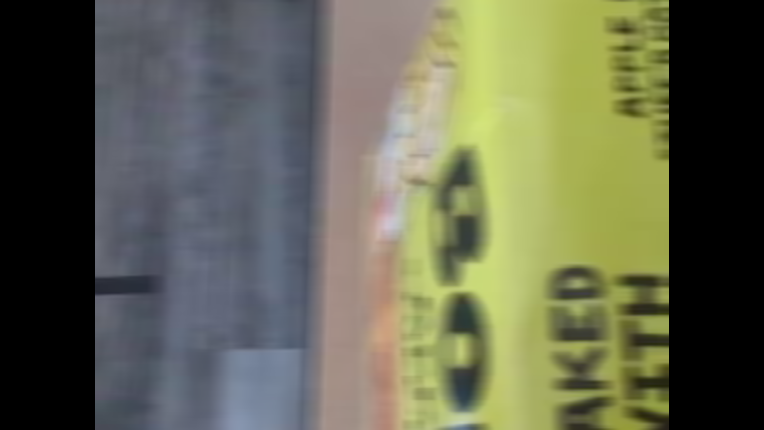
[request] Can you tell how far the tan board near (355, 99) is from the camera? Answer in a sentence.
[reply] The z-distance from the camera to the tan board near (355, 99) is 0.291m.
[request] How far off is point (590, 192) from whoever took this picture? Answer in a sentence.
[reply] Point (590, 192) sits 0.127m from the camera.
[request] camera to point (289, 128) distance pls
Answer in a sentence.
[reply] Measured from the camera, point (289, 128) is 1.042m away.
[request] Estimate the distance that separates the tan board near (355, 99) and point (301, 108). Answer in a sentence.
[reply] Point (301, 108) lies at a distance from the tan board near (355, 99) of about 0.768m.
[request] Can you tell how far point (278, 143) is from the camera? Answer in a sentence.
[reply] Looking through the camera, point (278, 143) is about 1.036m away.
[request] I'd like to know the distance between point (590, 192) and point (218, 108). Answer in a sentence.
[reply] The distance of point (590, 192) from point (218, 108) is about 0.947m.
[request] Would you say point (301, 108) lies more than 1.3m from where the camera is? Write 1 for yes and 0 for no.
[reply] 0
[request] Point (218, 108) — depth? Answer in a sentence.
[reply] Judging by eye, point (218, 108) is 1.041m from the camera.
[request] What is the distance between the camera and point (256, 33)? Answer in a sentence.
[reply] The depth of point (256, 33) is 1.068m.
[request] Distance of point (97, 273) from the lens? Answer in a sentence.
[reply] From where the picture was taken, point (97, 273) is about 0.985m away.
